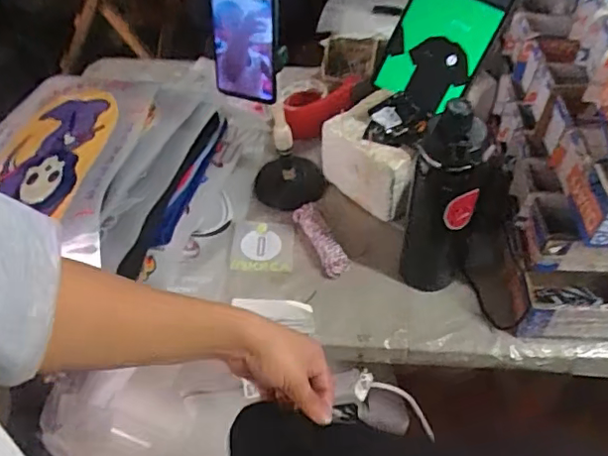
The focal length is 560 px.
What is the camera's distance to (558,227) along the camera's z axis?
0.654m

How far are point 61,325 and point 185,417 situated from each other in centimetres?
55.3

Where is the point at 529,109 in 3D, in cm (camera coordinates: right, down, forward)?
(30.6, -16.1, 72.7)

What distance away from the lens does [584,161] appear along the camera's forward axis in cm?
57.8

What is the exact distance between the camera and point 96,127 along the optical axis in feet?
2.687

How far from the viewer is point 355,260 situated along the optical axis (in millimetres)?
819

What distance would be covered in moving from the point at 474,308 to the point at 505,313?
0.226ft

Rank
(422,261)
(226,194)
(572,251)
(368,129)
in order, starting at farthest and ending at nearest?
(226,194), (368,129), (422,261), (572,251)

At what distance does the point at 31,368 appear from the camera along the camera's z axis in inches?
16.99

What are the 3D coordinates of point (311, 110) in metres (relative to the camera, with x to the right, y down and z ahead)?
(0.017, -0.200, 0.959)

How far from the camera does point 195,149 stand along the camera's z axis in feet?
2.805

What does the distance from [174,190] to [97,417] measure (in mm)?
418

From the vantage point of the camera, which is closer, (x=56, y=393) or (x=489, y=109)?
(x=489, y=109)

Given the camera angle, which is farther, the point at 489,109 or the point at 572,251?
the point at 489,109

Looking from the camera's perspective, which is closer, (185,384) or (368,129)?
(368,129)

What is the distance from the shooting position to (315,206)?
0.863m

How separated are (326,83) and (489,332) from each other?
0.566 meters

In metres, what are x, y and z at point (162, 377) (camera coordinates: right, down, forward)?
(-0.234, 0.252, 0.982)

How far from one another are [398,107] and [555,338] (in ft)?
1.314

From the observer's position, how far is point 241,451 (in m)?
0.575

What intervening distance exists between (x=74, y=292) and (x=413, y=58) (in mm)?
646

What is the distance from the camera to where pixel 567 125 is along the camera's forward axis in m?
0.604

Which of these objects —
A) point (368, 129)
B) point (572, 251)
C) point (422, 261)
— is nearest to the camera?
point (572, 251)
